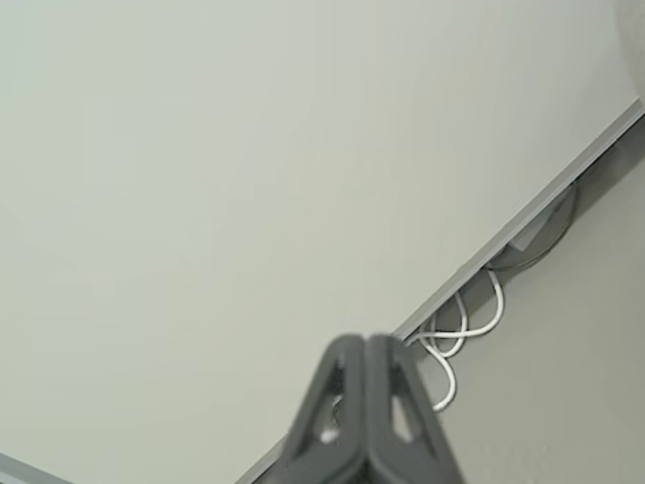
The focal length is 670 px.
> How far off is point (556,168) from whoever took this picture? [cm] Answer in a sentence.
By my estimate, point (556,168) is 76.9 cm from the camera.
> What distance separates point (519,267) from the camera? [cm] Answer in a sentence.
The camera is separated from point (519,267) by 85.7 cm.
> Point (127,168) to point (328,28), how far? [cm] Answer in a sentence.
Measured in 3D, the distance from point (127,168) to point (328,28) is 25.7 cm.
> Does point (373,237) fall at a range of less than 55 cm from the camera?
no
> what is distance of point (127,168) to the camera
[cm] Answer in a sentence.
The image puts point (127,168) at a depth of 73.6 cm.
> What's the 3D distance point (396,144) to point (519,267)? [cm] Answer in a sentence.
From point (396,144) to point (519,267) it is 25.2 cm.
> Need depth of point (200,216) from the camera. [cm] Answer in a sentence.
Point (200,216) sits 76.9 cm from the camera.
